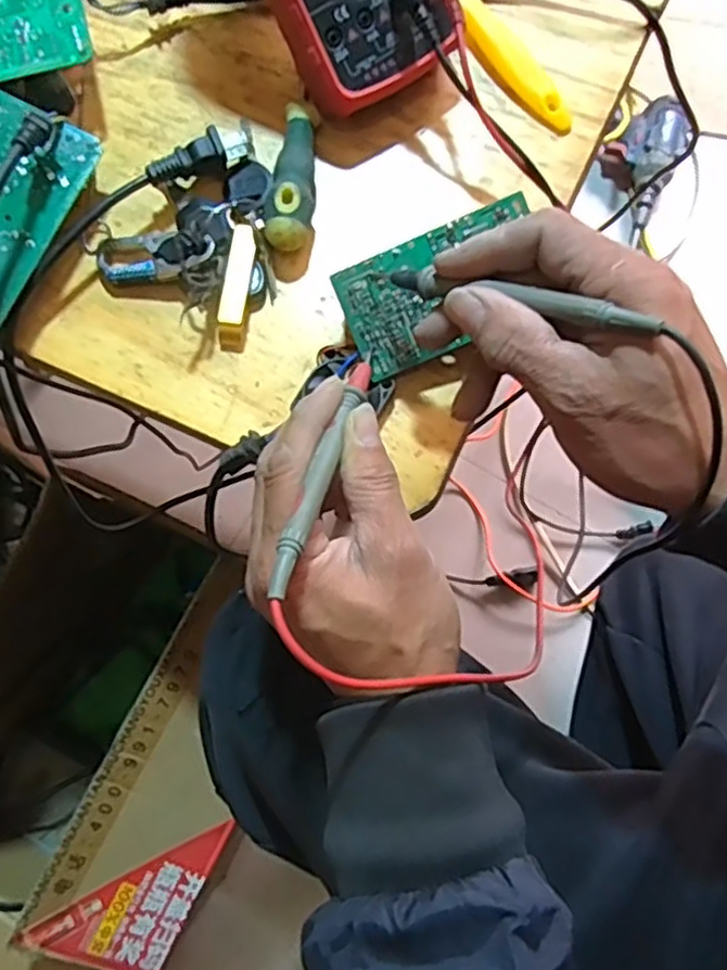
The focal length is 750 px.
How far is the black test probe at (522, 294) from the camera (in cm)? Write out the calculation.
Edges: (370, 273), (668, 330)
Actual size ≈ 12.2 cm
Apparent size = √((668 − 370)² + (330 − 273)²) = 303 px
Depth = focal length × actual size / apparent size = 750 × 12.2 / 303 = 30.2 cm
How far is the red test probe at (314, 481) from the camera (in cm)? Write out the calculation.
Edges: (365, 360), (271, 599)
Actual size ≈ 10.8 cm
Apparent size = √((365 − 271)² + (599 − 360)²) = 257 px
Depth = focal length × actual size / apparent size = 750 × 10.8 / 257 = 31.5 cm
